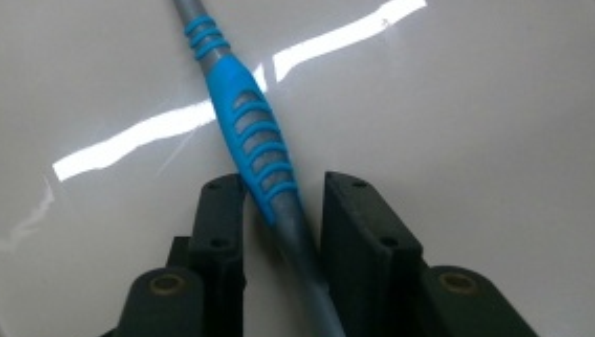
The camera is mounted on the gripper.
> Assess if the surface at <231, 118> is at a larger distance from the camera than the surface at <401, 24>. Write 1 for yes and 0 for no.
0
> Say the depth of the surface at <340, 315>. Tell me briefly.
Approximately 8.6cm.
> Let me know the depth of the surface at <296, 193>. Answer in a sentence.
It's about 9.3cm away.
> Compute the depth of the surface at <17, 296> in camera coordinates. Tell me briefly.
Somewhere near 11.2cm.
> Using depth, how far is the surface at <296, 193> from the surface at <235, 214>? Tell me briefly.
Best guess: 1.7cm.
